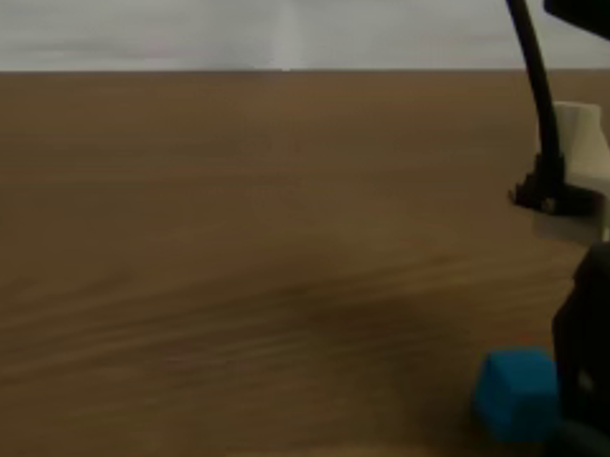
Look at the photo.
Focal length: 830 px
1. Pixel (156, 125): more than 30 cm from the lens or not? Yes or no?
Yes.
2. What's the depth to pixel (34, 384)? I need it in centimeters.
33.9
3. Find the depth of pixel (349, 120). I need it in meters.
0.623
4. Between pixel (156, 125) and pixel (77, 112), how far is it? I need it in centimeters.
5.6
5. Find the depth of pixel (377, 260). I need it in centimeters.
47.2
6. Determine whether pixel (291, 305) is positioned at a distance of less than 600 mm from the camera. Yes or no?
Yes.
